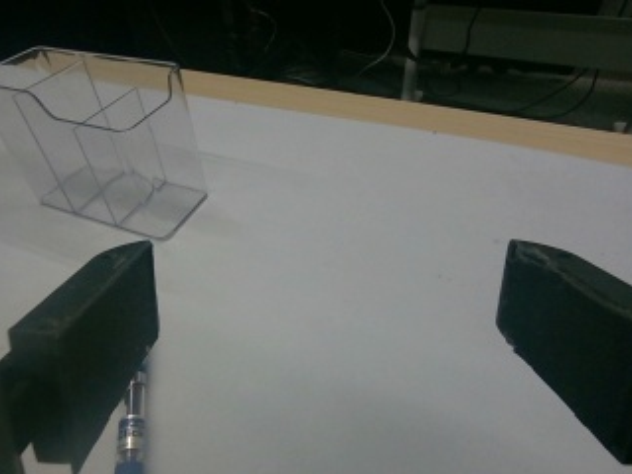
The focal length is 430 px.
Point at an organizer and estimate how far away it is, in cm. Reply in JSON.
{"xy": [54, 121], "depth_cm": 25.5}
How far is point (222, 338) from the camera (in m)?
0.235
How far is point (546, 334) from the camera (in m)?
0.081
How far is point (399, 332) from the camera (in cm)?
23.1
